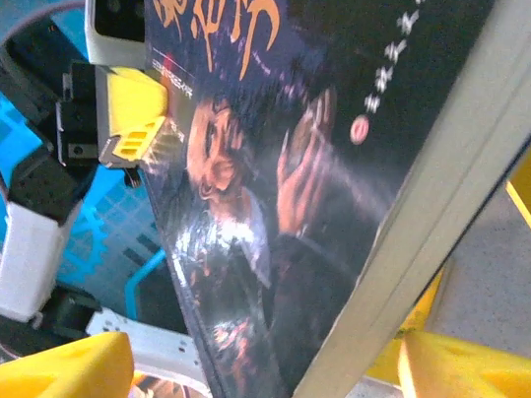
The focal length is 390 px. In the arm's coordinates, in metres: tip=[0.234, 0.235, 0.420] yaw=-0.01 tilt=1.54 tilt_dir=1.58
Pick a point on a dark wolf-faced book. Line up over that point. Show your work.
Dark wolf-faced book: pixel (239, 48)
Where the gripper would land: below the picture
Offset right in the picture ~ 0.033 m
Offset up in the picture ~ 0.064 m
Picture right, in the arm's axes = (cos(yaw), sin(yaw)) = (cos(-0.01), sin(-0.01)) = (1.000, -0.010)
Picture up, in the arm's axes = (-sin(yaw), cos(yaw)) = (0.010, 1.000)
Move = offset right * picture right + offset up * picture up = 0.033 * (1.000, -0.010) + 0.064 * (0.010, 1.000) = (0.034, 0.064) m
Goal = tip + move = (0.234, 0.235) + (0.034, 0.064) = (0.268, 0.299) m
Distance to move = sqrt(0.034**2 + 0.064**2) = 0.072 m
Lined up to begin with (within 0.02 m)? 0.072 >= 0.02, so no
